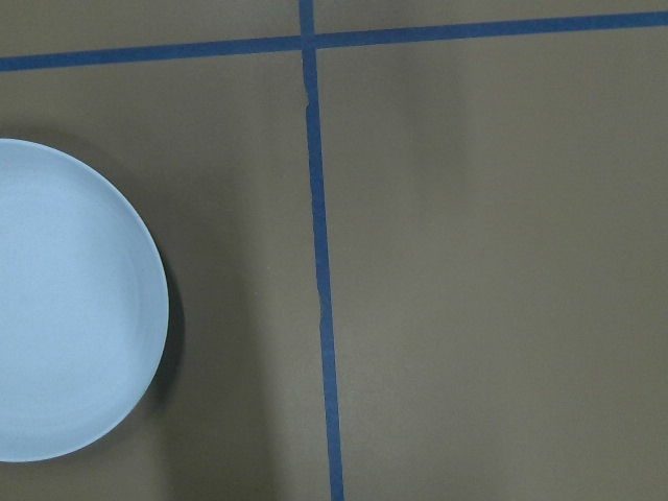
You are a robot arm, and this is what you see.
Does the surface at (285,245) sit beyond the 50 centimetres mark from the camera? Nope
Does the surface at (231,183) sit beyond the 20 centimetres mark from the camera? Yep
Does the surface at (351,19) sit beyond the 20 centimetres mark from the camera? Yep
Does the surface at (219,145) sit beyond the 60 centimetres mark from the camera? Nope
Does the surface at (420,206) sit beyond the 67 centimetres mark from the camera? Nope
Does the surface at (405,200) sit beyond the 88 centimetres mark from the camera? Nope
